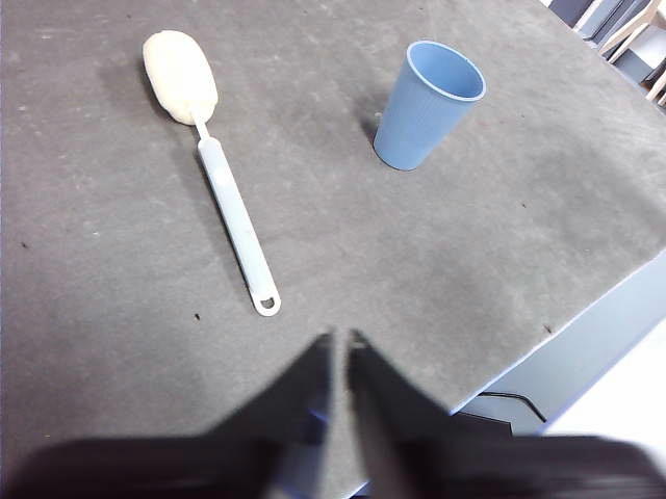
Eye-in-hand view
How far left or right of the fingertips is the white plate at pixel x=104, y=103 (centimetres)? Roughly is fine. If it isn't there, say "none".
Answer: none
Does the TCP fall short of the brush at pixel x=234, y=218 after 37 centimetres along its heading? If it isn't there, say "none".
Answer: No.
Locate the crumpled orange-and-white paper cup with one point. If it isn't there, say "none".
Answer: none
